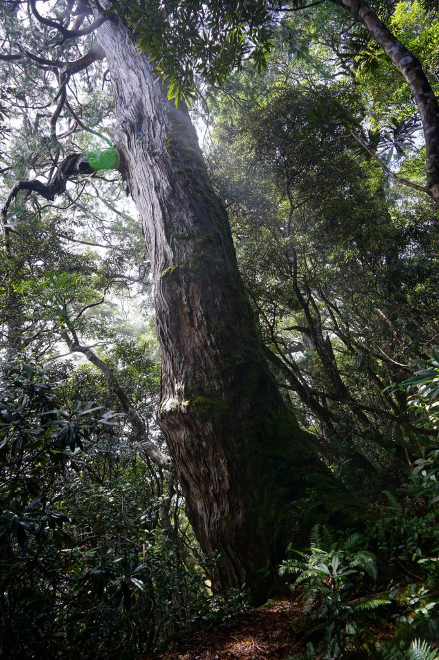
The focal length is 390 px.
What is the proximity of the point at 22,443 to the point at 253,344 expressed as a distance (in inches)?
93.6

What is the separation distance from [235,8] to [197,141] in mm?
2015

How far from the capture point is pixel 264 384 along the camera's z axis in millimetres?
3691

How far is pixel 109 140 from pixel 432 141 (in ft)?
26.7

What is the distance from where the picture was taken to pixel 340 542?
2.50 metres

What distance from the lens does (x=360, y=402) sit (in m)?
6.67

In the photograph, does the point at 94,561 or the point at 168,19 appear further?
the point at 168,19

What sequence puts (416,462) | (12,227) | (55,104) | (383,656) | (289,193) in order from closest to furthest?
(383,656)
(416,462)
(289,193)
(12,227)
(55,104)

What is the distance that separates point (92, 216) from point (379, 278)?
870cm

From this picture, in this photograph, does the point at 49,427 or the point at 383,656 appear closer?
the point at 383,656

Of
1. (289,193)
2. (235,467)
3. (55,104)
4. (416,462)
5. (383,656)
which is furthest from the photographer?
(55,104)

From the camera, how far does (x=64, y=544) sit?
2025 millimetres

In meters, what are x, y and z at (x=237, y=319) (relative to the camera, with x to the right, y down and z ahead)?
(0.18, -0.11, 3.92)

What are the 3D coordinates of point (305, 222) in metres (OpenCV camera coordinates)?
(1.49, -1.86, 6.69)

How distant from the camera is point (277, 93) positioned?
679cm

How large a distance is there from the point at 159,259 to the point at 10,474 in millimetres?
2785

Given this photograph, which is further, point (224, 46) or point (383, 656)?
point (224, 46)

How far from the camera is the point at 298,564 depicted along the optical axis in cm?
198

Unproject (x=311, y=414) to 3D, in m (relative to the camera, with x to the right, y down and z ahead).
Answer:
(1.68, 1.55, 7.08)

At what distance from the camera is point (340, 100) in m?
6.35

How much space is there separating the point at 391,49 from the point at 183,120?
9.39ft

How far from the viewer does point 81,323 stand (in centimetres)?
678

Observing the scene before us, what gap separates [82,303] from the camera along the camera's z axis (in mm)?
8555
